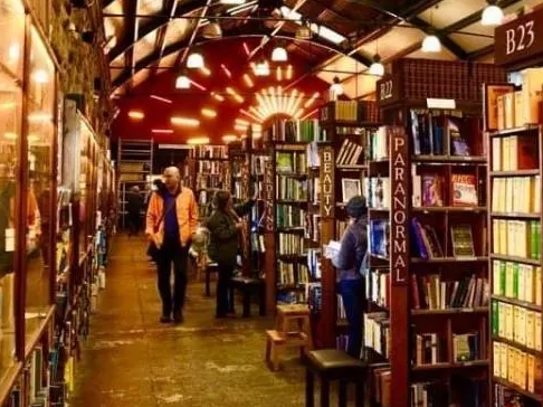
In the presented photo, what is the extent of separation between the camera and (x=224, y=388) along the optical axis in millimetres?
6105

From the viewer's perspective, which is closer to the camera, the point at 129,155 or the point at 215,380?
the point at 215,380

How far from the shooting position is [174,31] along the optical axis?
641 inches

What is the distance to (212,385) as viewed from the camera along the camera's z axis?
622 cm

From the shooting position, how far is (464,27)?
1345cm

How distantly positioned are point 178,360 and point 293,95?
15.7m

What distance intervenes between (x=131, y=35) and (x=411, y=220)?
30.8 feet

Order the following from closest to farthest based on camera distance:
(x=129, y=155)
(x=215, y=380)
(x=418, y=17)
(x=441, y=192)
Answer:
(x=441, y=192) < (x=215, y=380) < (x=418, y=17) < (x=129, y=155)

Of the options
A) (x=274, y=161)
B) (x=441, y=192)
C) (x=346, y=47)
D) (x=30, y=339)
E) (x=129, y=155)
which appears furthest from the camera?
(x=129, y=155)

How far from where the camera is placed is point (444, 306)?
528cm

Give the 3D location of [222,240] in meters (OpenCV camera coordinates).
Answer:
(-0.63, 0.49, 9.14)

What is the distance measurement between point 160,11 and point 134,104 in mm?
8628

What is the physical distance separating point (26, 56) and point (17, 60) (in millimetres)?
56

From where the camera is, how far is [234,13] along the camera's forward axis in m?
17.1

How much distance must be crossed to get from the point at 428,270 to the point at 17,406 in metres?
3.32

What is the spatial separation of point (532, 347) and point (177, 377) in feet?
12.2

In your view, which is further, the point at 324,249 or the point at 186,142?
the point at 186,142

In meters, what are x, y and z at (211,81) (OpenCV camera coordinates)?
(-1.84, -3.80, 21.26)

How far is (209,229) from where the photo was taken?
9285mm

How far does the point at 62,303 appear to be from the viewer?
498 centimetres

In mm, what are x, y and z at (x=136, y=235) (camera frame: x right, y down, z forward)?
(-4211, 984, 22042)

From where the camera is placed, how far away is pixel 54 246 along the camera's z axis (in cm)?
410

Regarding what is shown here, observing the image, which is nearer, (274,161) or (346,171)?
(346,171)
